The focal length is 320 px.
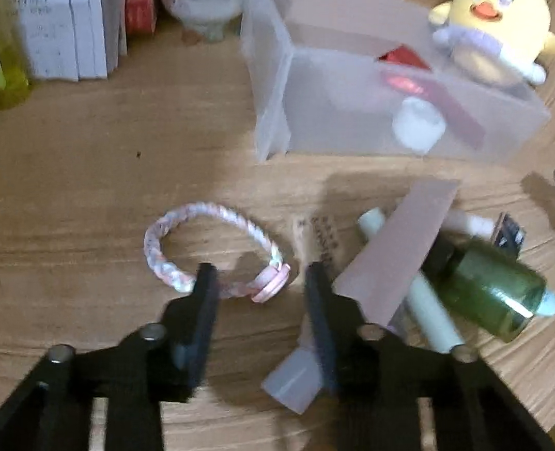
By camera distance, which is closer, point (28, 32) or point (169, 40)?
point (28, 32)

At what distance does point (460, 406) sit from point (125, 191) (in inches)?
6.97

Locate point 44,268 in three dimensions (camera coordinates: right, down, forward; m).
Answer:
(-0.118, 0.026, 0.130)

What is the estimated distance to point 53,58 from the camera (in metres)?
0.179

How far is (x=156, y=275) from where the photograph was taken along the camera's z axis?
14.3 centimetres

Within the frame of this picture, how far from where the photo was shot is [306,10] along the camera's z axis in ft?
0.804

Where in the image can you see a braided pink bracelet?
[211,251]

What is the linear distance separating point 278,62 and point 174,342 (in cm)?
12.7

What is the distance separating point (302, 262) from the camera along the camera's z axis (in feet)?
0.535

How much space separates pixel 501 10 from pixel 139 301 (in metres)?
0.469

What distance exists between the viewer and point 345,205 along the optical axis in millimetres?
188

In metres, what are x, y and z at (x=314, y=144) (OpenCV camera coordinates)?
(0.024, -0.051, 0.196)

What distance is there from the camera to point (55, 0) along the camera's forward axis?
0.452 feet

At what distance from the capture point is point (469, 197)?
0.709ft

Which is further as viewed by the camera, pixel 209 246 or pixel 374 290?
pixel 209 246

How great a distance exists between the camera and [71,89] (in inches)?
7.74

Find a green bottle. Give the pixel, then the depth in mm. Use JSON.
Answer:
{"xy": [490, 287], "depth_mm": 133}

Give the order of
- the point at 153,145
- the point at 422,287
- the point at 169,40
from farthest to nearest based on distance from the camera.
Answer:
the point at 169,40, the point at 153,145, the point at 422,287

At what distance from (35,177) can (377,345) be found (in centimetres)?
20.0
